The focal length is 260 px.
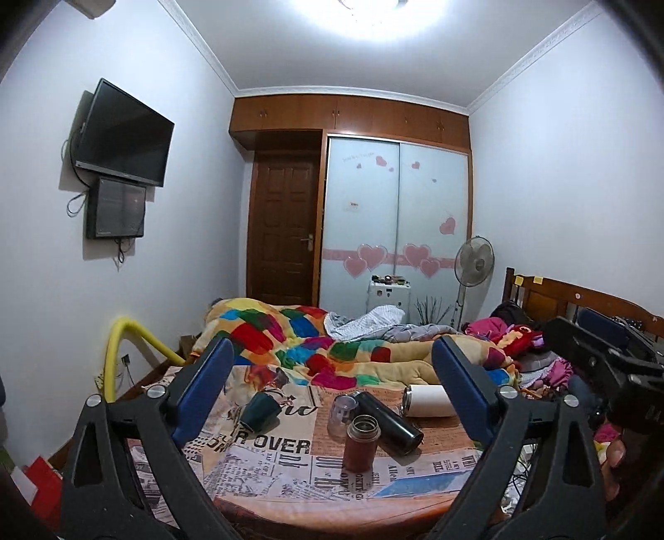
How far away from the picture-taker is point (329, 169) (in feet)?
7.730

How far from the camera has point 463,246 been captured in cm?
186.8

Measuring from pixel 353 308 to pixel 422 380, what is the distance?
1.653m

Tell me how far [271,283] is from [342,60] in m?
2.602

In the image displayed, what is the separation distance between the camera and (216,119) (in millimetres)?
1942

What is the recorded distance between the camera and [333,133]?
2.270 m

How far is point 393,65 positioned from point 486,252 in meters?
1.802

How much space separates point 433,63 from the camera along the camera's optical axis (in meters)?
1.497

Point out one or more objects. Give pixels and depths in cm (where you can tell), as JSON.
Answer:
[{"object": "white flask", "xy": [427, 400], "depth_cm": 51.0}, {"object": "bed", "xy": [291, 495]}, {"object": "red steel cup", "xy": [362, 442], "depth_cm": 35.5}, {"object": "clear glass", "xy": [342, 415]}, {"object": "dark green cup", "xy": [259, 409], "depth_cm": 48.2}, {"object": "patchwork blanket", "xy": [316, 349], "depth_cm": 105.6}]

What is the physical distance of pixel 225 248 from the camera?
2639 mm

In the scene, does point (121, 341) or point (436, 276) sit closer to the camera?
point (121, 341)

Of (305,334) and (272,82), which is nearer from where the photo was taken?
(305,334)

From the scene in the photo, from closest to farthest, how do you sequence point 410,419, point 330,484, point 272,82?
point 330,484 < point 410,419 < point 272,82

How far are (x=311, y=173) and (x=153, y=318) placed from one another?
236.1cm

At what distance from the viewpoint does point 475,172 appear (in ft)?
7.280

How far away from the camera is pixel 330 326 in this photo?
4.315 ft

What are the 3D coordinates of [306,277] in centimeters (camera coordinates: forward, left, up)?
(308.5, 31.5, -12.2)

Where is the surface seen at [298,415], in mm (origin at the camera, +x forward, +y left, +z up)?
(547, 84, -361)
